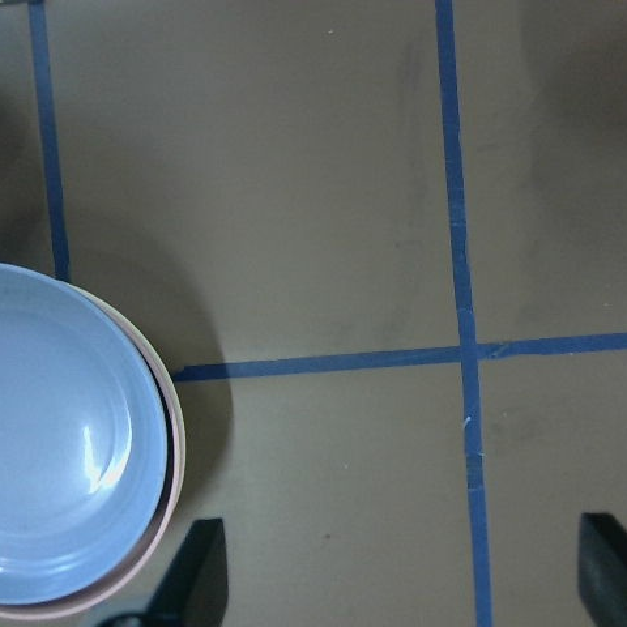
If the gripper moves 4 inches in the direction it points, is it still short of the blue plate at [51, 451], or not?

Yes.

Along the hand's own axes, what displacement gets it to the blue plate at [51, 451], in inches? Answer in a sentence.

The gripper should go 7.9 inches to the left, 1.9 inches down and 8.1 inches forward.

